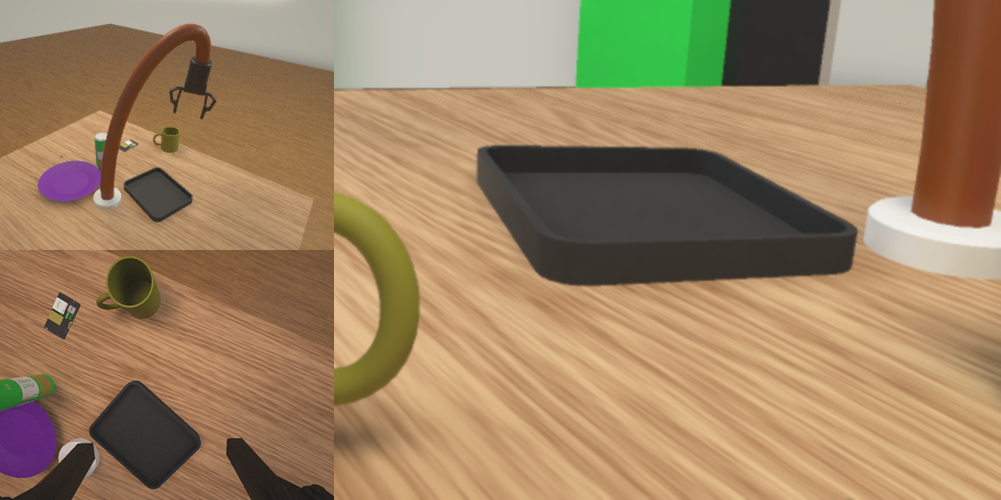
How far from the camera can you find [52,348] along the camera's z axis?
0.376 meters

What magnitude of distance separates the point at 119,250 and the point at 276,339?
3.323 ft

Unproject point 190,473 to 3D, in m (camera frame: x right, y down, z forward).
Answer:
(0.054, 0.223, 0.380)

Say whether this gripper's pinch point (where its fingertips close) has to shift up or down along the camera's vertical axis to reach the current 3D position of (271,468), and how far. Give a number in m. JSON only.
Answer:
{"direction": "down", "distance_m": 0.155}

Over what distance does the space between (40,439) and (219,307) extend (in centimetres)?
50.2

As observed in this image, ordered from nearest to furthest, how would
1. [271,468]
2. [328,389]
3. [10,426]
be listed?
[328,389], [271,468], [10,426]

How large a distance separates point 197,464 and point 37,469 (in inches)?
14.79

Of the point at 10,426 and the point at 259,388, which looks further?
the point at 10,426

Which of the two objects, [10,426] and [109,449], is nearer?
[109,449]

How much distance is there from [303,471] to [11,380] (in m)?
0.600

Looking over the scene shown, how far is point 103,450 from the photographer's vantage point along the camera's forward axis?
394mm

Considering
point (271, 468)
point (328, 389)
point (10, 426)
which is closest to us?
point (328, 389)

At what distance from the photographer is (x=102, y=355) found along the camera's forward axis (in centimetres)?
36.7

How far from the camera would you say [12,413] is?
15.77 inches

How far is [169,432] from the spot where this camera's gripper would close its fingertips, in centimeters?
27.8

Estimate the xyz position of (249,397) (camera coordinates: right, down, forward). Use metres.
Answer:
(0.170, 0.046, 0.348)

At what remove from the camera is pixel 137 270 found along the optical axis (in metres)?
0.295

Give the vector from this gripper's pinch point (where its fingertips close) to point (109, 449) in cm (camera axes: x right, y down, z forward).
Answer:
(-12.3, 12.0, 27.0)

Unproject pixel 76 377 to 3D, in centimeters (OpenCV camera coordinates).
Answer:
(-20.3, 0.5, 37.9)

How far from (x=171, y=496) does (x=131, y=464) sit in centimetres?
12.0

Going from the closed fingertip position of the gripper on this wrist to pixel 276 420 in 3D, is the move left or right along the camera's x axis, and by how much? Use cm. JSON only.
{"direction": "right", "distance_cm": 23.1}

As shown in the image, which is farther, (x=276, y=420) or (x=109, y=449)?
(x=109, y=449)

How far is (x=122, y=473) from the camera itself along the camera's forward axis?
0.396 metres

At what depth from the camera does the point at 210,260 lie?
0.915m

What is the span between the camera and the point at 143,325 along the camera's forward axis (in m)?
0.351

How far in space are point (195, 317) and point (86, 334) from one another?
23.4 cm

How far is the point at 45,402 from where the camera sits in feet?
1.290
